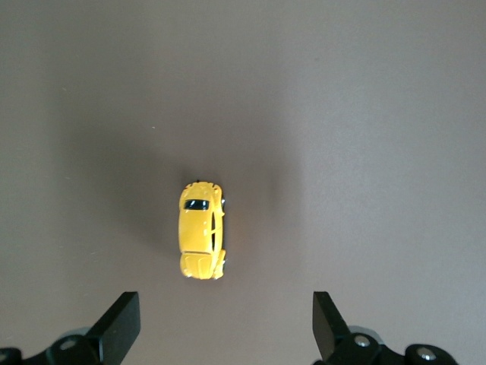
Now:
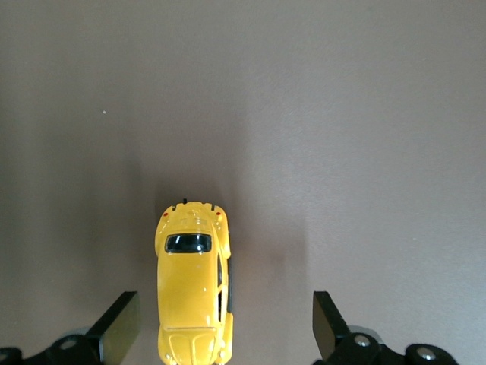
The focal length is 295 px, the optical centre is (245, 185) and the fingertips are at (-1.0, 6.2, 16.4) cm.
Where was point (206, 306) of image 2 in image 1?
[204, 241]
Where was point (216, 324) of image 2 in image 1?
[211, 251]
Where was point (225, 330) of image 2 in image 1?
[218, 259]
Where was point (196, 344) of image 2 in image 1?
[200, 263]
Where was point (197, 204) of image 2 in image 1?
[204, 183]
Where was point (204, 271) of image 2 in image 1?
[204, 220]
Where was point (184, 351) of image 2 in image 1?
[194, 267]
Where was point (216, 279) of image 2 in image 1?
[210, 225]
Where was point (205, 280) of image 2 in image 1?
[204, 226]
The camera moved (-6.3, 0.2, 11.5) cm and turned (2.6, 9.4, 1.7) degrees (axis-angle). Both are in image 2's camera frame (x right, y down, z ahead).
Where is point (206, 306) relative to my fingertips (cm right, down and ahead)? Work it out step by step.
Same point in image 1: (204, 241)
Lens distortion: small
Without the rotation = (204, 241) rotated by (-2.6, -9.4, -1.7) degrees = (154, 259)
Disparity in x = 154 - 206 = -52 px
Pixels from centre = 154 - 245 = -91 px
Depth = (focal length × move right - pixels from centre × move ahead) / disparity = (295 × (-6.3) - (-91) × 11.5) / (-52) = (-1858.5 - (-1046.5)) / (-52) = -812 / (-52) = 15.6 cm
Right of the camera = (x - centre x) × depth / focal length = (206 - 245) × 15.6 / 295 = -2.1 cm
Down from the camera = (y - centre y) × depth / focal length = (306 - 185) × 15.6 / 295 = 6.4 cm
Offset = (right, down, depth) - fingertips = (-2.1, 6.4, 15.6) - (-1.0, 6.2, 16.4) = (-1.1, 0.2, -0.8) cm
Between the fingers? yes
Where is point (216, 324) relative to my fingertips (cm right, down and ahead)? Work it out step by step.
Same point in image 1: (211, 251)
Lens distortion: small
Without the rotation = (211, 251) rotated by (-2.6, -9.4, -1.7) degrees = (162, 269)
Disparity in y = 269 - 324 = -55 px
Pixels from centre = 269 - 185 = 84 px
Depth = (focal length × move down - pixels from centre × move ahead) / disparity = (295 × 0.2 - 84 × 11.5) / (-55) = (59 - 966) / (-55) = -907 / (-55) = 16.5 cm
Right of the camera = (x - centre x) × depth / focal length = (216 - 245) × 16.5 / 295 = -1.6 cm
Down from the camera = (y - centre y) × depth / focal length = (324 - 185) × 16.5 / 295 = 7.8 cm
Offset = (right, down, depth) - fingertips = (-1.6, 7.8, 16.5) - (-1.0, 6.2, 16.4) = (-0.6, 1.6, 0.1) cm
Between the fingers? maybe
